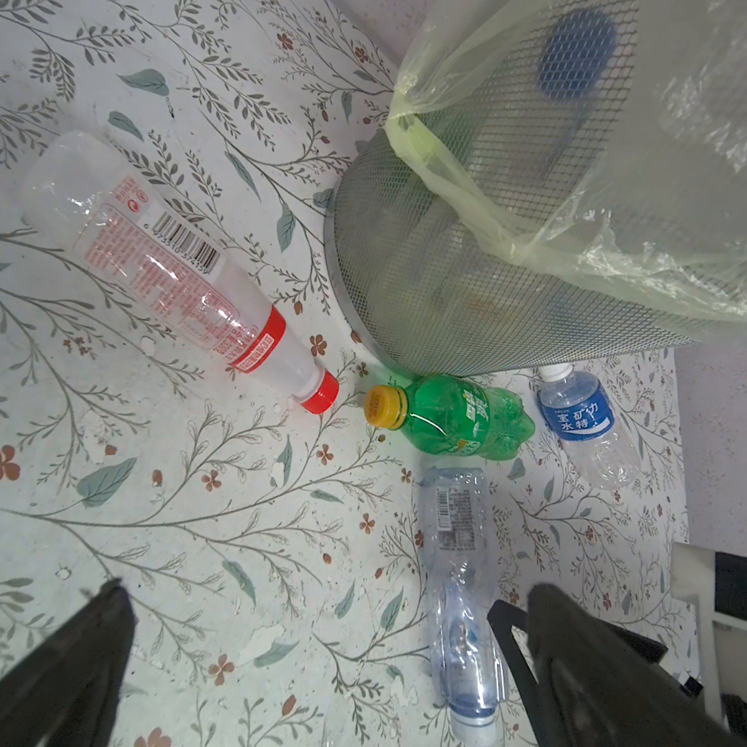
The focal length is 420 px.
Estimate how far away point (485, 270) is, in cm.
23.4
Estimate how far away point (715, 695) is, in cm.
21.6
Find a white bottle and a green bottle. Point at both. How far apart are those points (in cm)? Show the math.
White bottle: pixel (90, 200), depth ≈ 19.6 cm
Green bottle: pixel (459, 418), depth ≈ 32.0 cm
Difference in the image plane ≈ 23.4 cm
Depth difference = 32.0 − 19.6 = 12.4 cm
Total distance = √(difference in the image plane² + depth difference²) = √(23.4² + 12.4²) = 26.5 cm
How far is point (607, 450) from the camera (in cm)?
53.1
